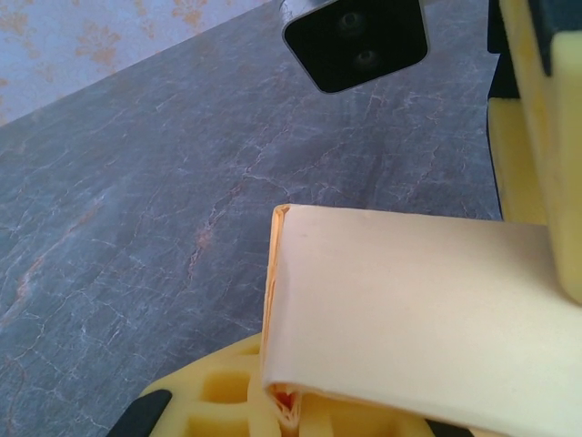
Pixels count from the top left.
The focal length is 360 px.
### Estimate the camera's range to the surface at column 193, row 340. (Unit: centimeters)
17 cm.

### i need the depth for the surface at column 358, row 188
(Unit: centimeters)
23 cm.

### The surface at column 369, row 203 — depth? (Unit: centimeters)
22 cm.

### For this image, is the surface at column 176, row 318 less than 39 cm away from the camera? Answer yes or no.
Yes.

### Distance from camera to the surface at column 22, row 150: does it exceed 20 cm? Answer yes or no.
Yes.

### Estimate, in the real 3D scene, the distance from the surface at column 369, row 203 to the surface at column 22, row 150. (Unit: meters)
0.34 m.

